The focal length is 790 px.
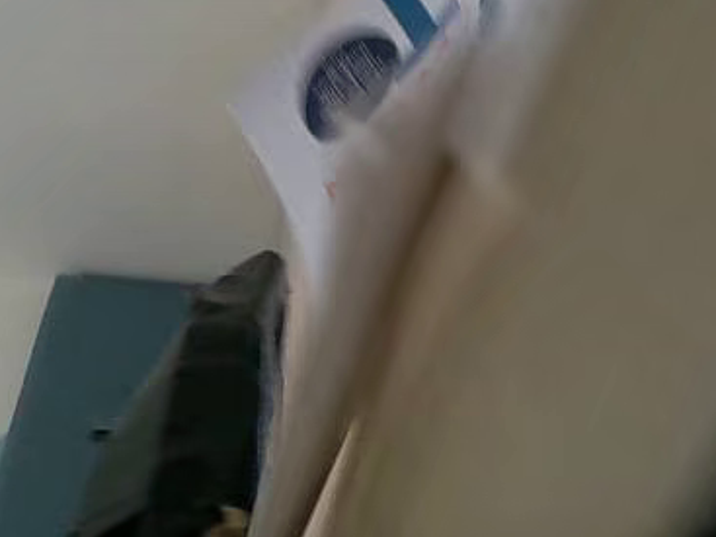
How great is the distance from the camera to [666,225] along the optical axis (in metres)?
0.087

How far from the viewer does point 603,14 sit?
0.087 m

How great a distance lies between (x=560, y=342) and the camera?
0.288 feet

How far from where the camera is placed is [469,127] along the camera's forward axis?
3.71 inches

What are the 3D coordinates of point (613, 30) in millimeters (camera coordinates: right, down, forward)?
(29, -27, 87)

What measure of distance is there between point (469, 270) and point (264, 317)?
2.4 centimetres

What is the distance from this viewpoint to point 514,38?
9.4 cm

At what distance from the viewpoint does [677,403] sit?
87 mm

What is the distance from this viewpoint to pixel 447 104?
0.319ft

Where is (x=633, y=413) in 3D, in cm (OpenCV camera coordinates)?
(2.9, 1.5, 8.7)

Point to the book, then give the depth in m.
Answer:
(592, 217), 0.087 m

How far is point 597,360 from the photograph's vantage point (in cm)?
8.8

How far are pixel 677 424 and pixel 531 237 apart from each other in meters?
0.025
